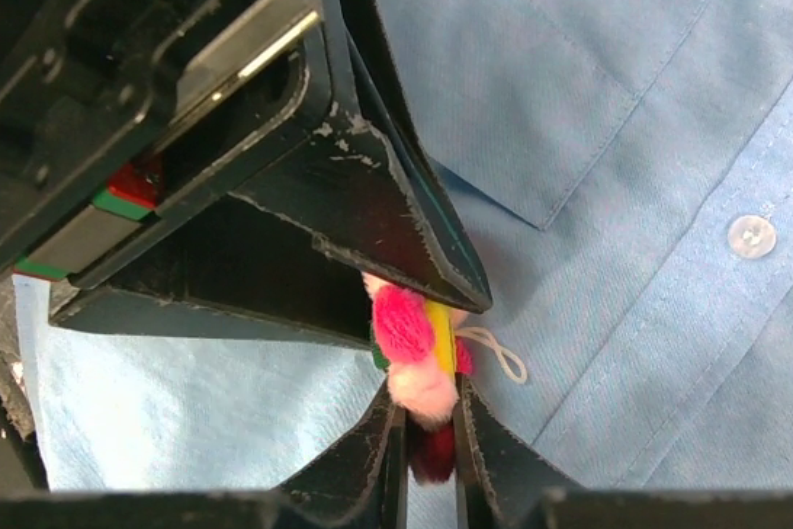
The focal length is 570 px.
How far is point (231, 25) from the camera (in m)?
0.07
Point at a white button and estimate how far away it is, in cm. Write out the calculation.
Pixel: (751, 236)
Edges: (728, 236), (776, 236)
Span in pixels = 776 − 728 = 48 px
Actual span ≈ 1.2 cm
Distance = focal length × actual span ÷ span in pixels = 570 × 1.2 ÷ 48 = 14.2 cm
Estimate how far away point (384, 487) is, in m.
0.08
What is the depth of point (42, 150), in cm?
7.2
